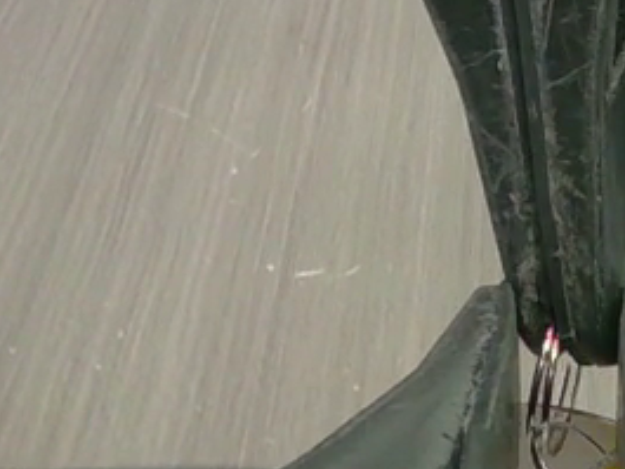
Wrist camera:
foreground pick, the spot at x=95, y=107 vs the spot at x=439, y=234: The spot at x=439, y=234
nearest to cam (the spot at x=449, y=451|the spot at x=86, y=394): The spot at x=449, y=451
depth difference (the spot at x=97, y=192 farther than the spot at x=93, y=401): 4.0 in
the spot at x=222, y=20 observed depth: 31.2 in
